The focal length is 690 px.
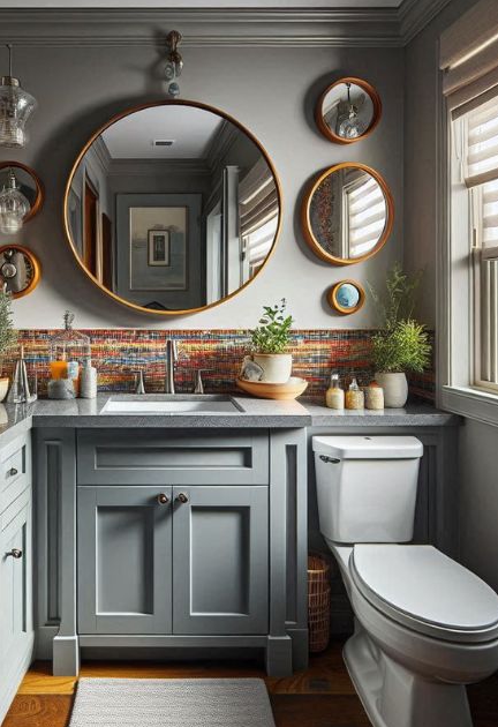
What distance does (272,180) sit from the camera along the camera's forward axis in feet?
9.79

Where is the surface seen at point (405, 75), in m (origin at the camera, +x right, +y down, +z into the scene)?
(0.69, -1.27, 3.03)

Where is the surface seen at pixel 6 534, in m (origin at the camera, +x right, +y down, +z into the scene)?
(-0.73, 0.51, 2.07)

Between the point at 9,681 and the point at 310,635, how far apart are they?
41.0 inches

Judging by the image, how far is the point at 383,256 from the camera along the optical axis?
120 inches

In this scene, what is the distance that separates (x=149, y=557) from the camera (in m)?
2.41

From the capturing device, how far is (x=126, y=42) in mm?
2935

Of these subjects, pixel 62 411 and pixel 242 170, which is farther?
pixel 242 170

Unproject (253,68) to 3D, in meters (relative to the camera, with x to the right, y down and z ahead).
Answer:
(0.02, -1.27, 2.97)

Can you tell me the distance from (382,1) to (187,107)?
922 millimetres

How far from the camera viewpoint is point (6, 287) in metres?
2.92

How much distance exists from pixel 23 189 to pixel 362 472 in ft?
6.01

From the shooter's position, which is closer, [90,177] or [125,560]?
[125,560]

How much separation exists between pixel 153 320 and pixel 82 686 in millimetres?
1459

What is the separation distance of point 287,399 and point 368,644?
3.12 feet

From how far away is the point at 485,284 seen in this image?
2540mm

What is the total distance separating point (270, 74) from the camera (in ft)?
9.77

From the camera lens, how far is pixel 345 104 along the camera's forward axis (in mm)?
2988

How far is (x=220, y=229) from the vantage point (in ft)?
9.61

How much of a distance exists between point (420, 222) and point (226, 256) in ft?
2.73
